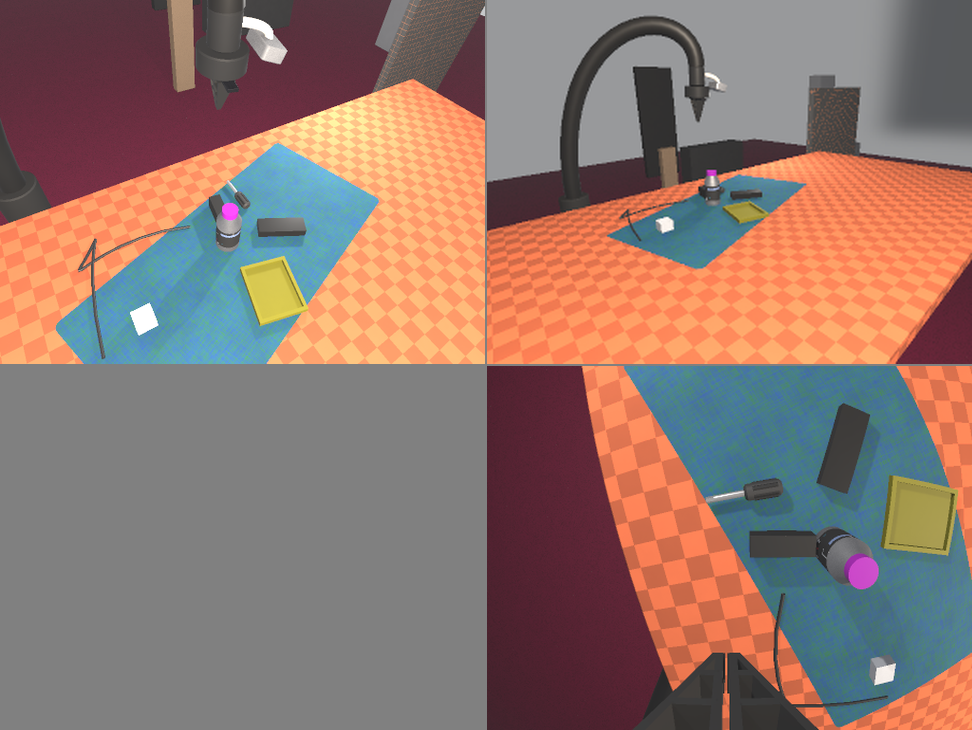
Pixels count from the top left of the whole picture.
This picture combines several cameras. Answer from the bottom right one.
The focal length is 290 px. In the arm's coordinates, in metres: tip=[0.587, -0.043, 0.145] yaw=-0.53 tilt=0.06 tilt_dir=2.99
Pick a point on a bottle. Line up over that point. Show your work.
Bottle: pixel (845, 557)
Going straight down, the gripper lands at: (738, 535)
Error right in the image ≈ 0.101 m
Error up in the image ≈ 0.000 m
Image right, in the arm's axes = (cos(yaw), sin(yaw)) = (cos(-0.53), sin(-0.53)) = (0.863, -0.506)
Image up, in the arm's axes = (-sin(yaw), cos(yaw)) = (0.506, 0.863)
Move = error right × image right + error up × image up = 0.101 × (0.863, -0.506) + 0.000 × (0.506, 0.863) = (0.087, -0.051) m
Goal = tip + move = (0.587, -0.043) + (0.087, -0.051) = (0.674, -0.094) m
Distance to move = √(0.087² + (-0.051)²) = 0.101 m
Lined up to begin with (within 0.02 m)? 0.101 ≥ 0.02, so no
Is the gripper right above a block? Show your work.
Block: pixel (782, 543)
Going straight down, the gripper lands at: (738, 535)
Error right in the image ≈ 0.049 m
Error up in the image ≈ -0.003 m
Image right, in the arm's axes = (cos(yaw), sin(yaw)) = (cos(-0.53), sin(-0.53)) = (0.863, -0.506)
Image up, in the arm's axes = (-sin(yaw), cos(yaw)) = (0.506, 0.863)
Move = error right × image right + error up × image up = 0.049 × (0.863, -0.506) + (-0.003) × (0.506, 0.863) = (0.041, -0.027) m
Goal = tip + move = (0.587, -0.043) + (0.041, -0.027) = (0.628, -0.070) m
Distance to move = √(0.041² + (-0.027)²) = 0.049 m
Lined up (within 0.02 m)? 0.049 ≥ 0.02, so no
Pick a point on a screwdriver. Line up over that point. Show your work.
Screwdriver: pixel (752, 490)
Going straight down, the gripper lands at: (738, 535)
Error right in the image ≈ 0.015 m
Error up in the image ≈ 0.053 m
Image right, in the arm's axes = (cos(yaw), sin(yaw)) = (cos(-0.53), sin(-0.53)) = (0.863, -0.506)
Image up, in the arm's axes = (-sin(yaw), cos(yaw)) = (0.506, 0.863)
Move = error right × image right + error up × image up = 0.015 × (0.863, -0.506) + 0.053 × (0.506, 0.863) = (0.040, 0.038) m
Goal = tip + move = (0.587, -0.043) + (0.040, 0.038) = (0.627, -0.005) m
Distance to move = √(0.040² + 0.038²) = 0.055 m
Lined up to begin with (within 0.02 m)? 0.055 ≥ 0.02, so no
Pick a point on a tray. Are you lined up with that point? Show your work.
Tray: pixel (919, 516)
Going straight down, the gripper lands at: (738, 535)
Error right in the image ≈ 0.235 m
Error up in the image ≈ 0.034 m
Image right, in the arm's axes = (cos(yaw), sin(yaw)) = (cos(-0.53), sin(-0.53)) = (0.863, -0.506)
Image up, in the arm's axes = (-sin(yaw), cos(yaw)) = (0.506, 0.863)
Move = error right × image right + error up × image up = 0.235 × (0.863, -0.506) + 0.034 × (0.506, 0.863) = (0.220, -0.090) m
Goal = tip + move = (0.587, -0.043) + (0.220, -0.090) = (0.807, -0.133) m
Distance to move = √(0.220² + (-0.090)²) = 0.238 m
Lined up (within 0.02 m)? 0.238 ≥ 0.02, so no
